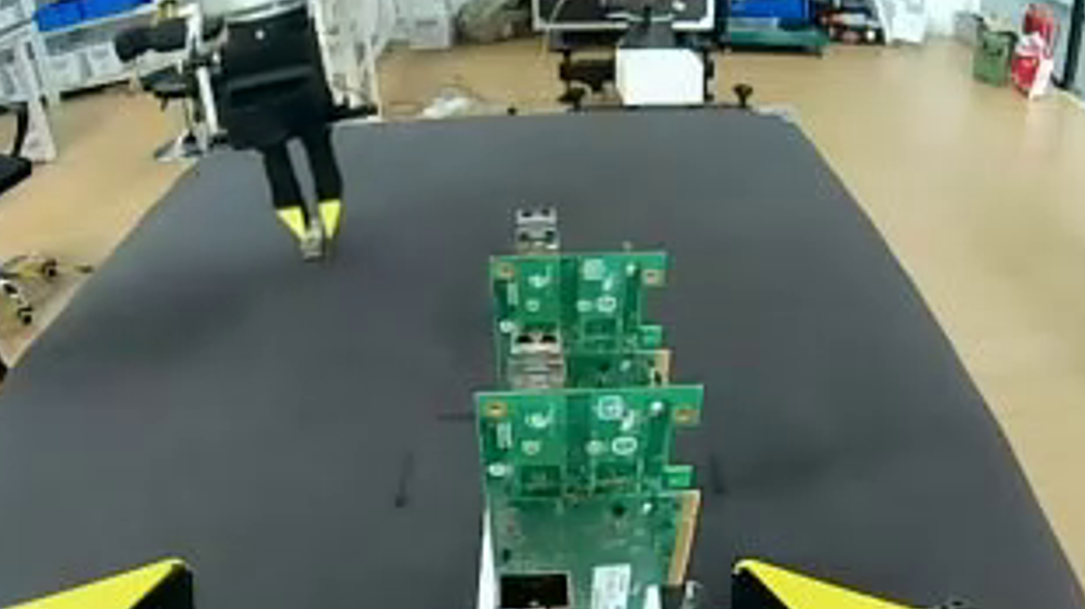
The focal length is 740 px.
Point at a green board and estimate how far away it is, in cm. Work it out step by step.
Pixel: (572, 442)
Edges: (482, 449), (671, 442)
Size in pixels = √((671 - 482)² + (449 - 442)²) = 189 px
Real size ≈ 5.7 cm
Distance = focal length × real size / size in pixels = 740 × 5.7 / 189 = 22.3 cm
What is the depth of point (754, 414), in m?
0.40
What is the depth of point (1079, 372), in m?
1.37
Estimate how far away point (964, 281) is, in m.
1.71
